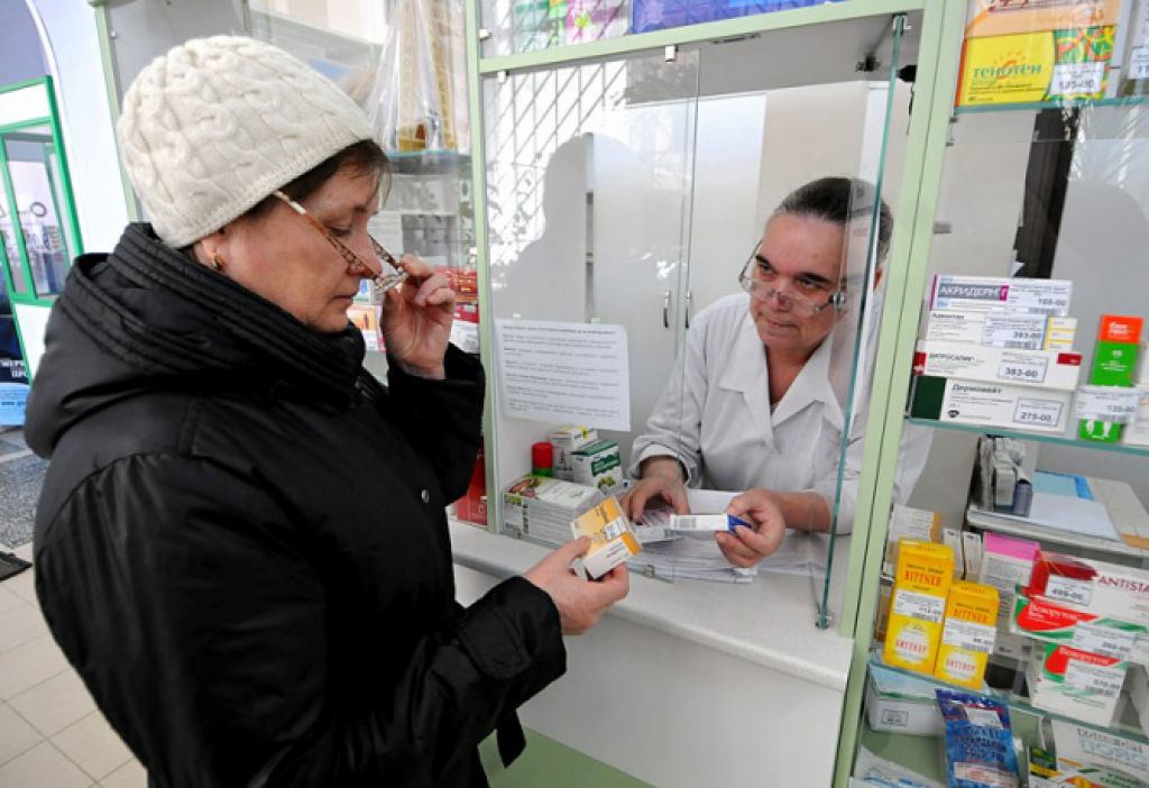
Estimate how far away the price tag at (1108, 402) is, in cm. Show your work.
Endpoints: (1074, 400), (1138, 406)
Real size ~ 9.0 cm
Size in pixels = sqrt((1138 - 1074)**2 + (406 - 400)**2) = 64 px
Focal length ~ 620 px
Depth = focal length * real size / size in pixels = 620 * 9.0 / 64 = 87.2 cm
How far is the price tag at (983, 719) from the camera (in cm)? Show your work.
Endpoints: (967, 716), (1000, 720)
Real size ~ 6.3 cm
Size in pixels = sqrt((1000 - 967)**2 + (720 - 716)**2) = 33 px
Depth = focal length * real size / size in pixels = 620 * 6.3 / 33 = 118.4 cm
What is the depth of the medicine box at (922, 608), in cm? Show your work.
Endpoints: (928, 542), (909, 671)
Real size ~ 21.9 cm
Size in pixels = sqrt((928 - 909)**2 + (671 - 542)**2) = 130 px
Depth = focal length * real size / size in pixels = 620 * 21.9 / 130 = 104.4 cm
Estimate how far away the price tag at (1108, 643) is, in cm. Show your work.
Endpoints: (1075, 629), (1136, 645)
Real size ~ 9.6 cm
Size in pixels = sqrt((1136 - 1075)**2 + (645 - 629)**2) = 63 px
Depth = focal length * real size / size in pixels = 620 * 9.6 / 63 = 94.5 cm
